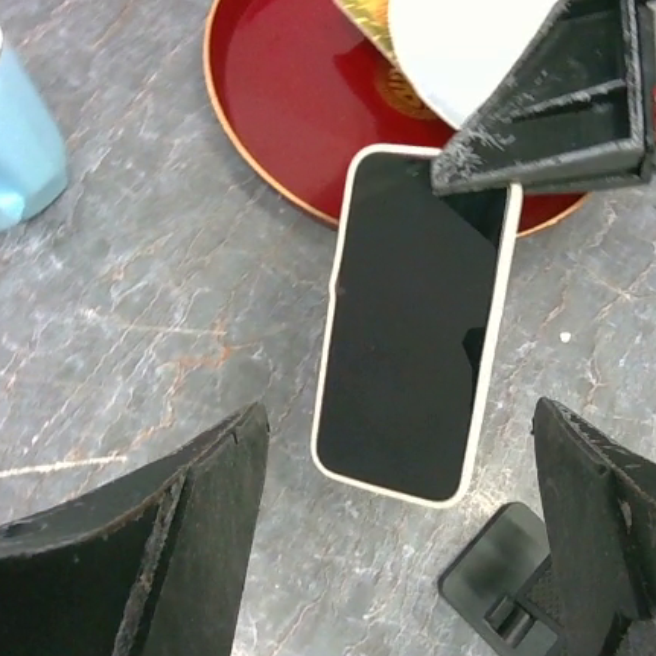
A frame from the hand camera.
Tool tip moves 0.23m along its heading. Still short of the red plate at (x=303, y=93) afterwards? Yep
camera to the phone at (x=422, y=264) distance pls
Roughly is fine. Tell me briefly. About 0.25m from the camera.
Does the red plate at (x=303, y=93) lie left or right of the jaws? Tell me briefly. From what I can see, left.
